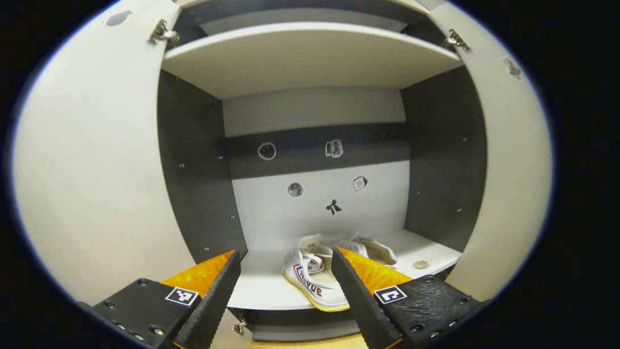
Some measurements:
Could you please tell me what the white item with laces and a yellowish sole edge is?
A white sneaker
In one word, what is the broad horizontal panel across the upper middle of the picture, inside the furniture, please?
Shelf
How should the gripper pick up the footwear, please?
Grip it gently but firmly by its sides and lift it clear of the shelf before pulling it out.
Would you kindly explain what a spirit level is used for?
A spirit level is used to check whether a surface is perfectly horizontal or vertical.
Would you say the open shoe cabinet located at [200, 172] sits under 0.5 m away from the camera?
yes
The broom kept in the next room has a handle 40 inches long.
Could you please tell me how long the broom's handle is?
The broom's handle is 40 inches long.
